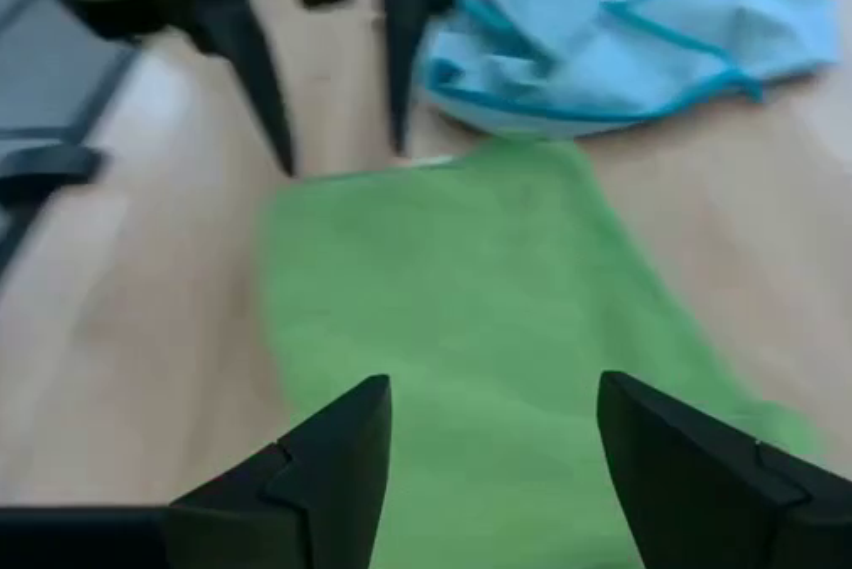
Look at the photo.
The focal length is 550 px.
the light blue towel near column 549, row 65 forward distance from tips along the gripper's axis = 26.0 centimetres
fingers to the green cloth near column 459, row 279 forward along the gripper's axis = 13.7 centimetres
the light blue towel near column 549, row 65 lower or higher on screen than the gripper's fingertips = higher
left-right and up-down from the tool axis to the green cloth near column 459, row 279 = left 0.3 centimetres and down 2.1 centimetres
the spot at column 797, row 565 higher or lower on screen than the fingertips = lower
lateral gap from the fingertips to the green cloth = left 0.3 centimetres
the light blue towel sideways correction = right 5.3 centimetres
